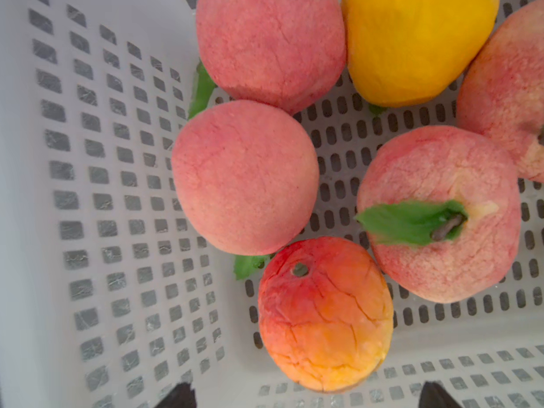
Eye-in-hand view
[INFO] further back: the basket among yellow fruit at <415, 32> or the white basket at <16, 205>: the basket among yellow fruit
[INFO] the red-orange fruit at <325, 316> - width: 0.060 metres
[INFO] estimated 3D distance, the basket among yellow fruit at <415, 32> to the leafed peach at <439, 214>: 0.069 metres
